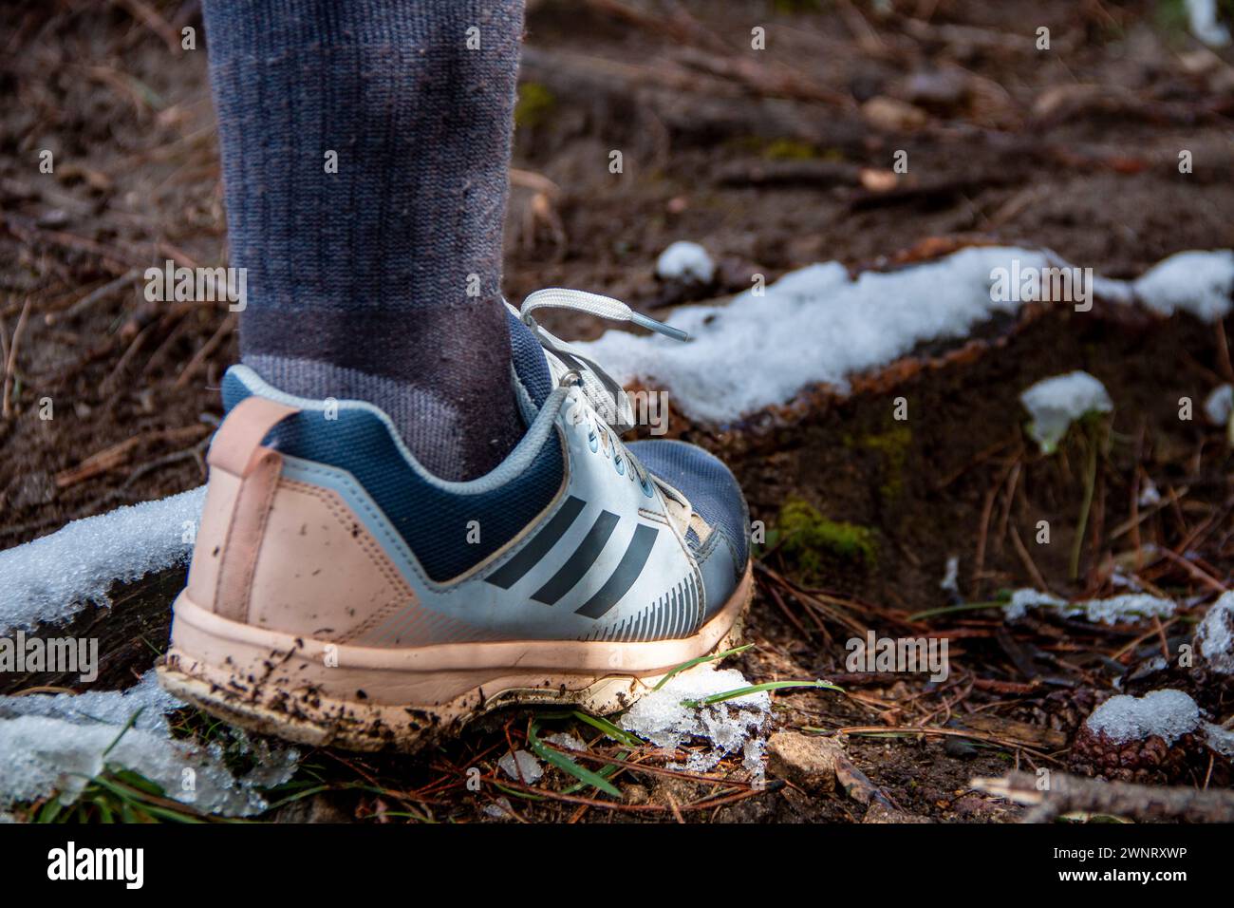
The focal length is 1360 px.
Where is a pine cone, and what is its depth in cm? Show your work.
Position in the image: (1139, 757)
Edge pixels: (1072, 754), (1207, 761)
Size in the image = √((1207 − 1072)² + (761 − 754)²) = 135 px
Real size ≈ 5.1 cm
Depth = focal length × real size / size in the image = 1360 × 5.1 / 135 = 51.4 cm
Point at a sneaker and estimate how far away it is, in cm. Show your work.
Position in the image: (451, 562)
Edge pixels: (179, 602), (747, 518)
Size in the image = √((747 − 179)² + (602 − 518)²) = 574 px
Real size ≈ 19.3 cm
Depth = focal length × real size / size in the image = 1360 × 19.3 / 574 = 45.7 cm
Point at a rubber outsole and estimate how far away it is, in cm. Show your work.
Position in the image: (410, 678)
Edge pixels: (163, 683), (736, 639)
Size in the image = √((736 − 163)² + (683 − 639)²) = 575 px
Real size ≈ 19.0 cm
Depth = focal length × real size / size in the image = 1360 × 19.0 / 575 = 44.9 cm
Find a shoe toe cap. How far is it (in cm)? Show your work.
Position in the image: (707, 505)
Edge pixels: (675, 441), (736, 586)
Size in the image = √((736 − 675)² + (586 − 441)²) = 157 px
Real size ≈ 6.7 cm
Depth = focal length × real size / size in the image = 1360 × 6.7 / 157 = 58.0 cm
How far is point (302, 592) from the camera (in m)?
0.433
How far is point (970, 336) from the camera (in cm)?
77.3
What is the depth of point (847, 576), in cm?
67.8
